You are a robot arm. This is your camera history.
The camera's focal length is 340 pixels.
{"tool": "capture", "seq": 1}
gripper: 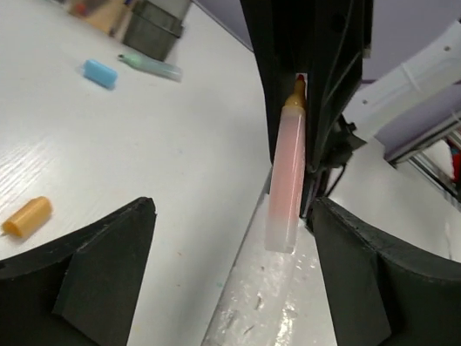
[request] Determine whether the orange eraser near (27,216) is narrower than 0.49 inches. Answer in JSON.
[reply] {"answer": false}
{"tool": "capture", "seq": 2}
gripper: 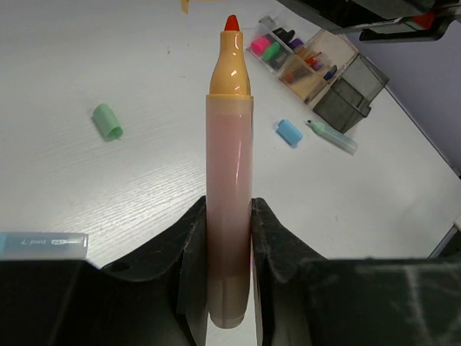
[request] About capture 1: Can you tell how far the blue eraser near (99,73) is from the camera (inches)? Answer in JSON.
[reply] {"answer_in": 18.4}
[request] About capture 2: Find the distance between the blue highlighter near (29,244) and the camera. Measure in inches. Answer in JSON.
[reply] {"answer_in": 12.7}
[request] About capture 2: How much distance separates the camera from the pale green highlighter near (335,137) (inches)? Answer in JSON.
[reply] {"answer_in": 23.5}
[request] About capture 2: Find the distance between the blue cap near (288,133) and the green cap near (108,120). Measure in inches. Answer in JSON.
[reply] {"answer_in": 10.7}
